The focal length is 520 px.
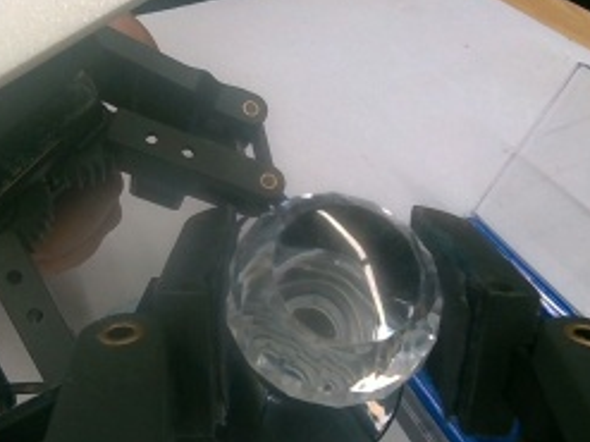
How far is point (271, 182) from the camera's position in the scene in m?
0.144

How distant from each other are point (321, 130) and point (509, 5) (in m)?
0.255

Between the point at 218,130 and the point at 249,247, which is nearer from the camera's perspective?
the point at 249,247

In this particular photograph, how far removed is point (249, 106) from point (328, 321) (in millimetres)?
80

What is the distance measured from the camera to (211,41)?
0.404 meters

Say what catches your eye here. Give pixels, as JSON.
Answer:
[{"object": "clear faceted ball", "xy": [333, 297]}]

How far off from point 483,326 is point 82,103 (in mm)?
99

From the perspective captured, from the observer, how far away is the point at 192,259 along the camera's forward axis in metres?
0.086

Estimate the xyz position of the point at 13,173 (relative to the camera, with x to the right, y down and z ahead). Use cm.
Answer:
(-6.3, -1.1, 11.5)

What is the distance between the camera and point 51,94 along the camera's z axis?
4.64 inches

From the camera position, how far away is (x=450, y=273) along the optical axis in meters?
0.087

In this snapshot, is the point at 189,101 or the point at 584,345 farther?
the point at 189,101

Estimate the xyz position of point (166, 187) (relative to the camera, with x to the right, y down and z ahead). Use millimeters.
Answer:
(-38, -10, 152)

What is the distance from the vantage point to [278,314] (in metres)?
0.086

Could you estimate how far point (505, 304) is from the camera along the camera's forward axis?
0.248 feet

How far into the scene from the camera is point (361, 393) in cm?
8.2

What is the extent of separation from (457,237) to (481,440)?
5.08 inches

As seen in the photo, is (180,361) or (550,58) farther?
(550,58)
